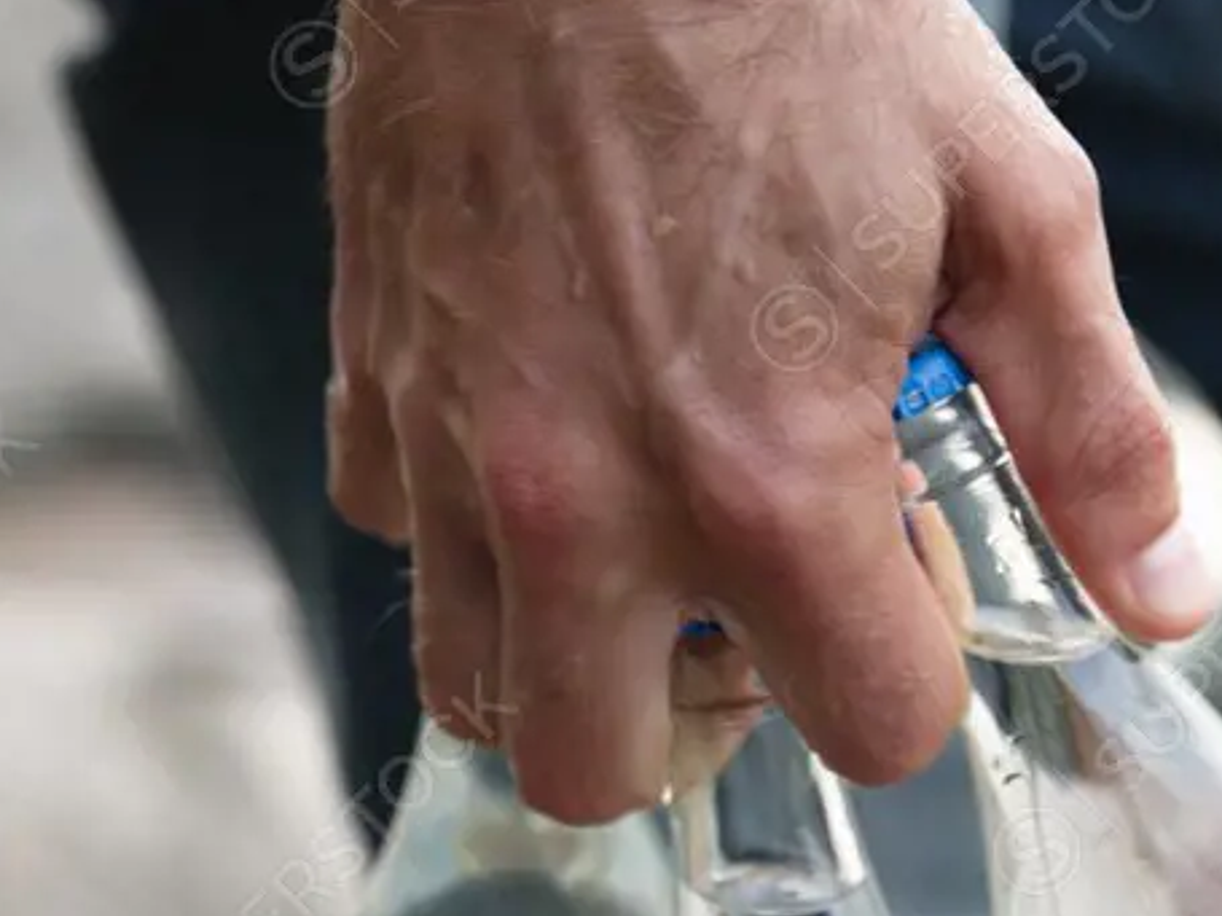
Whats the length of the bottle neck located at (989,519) 2.0 inches
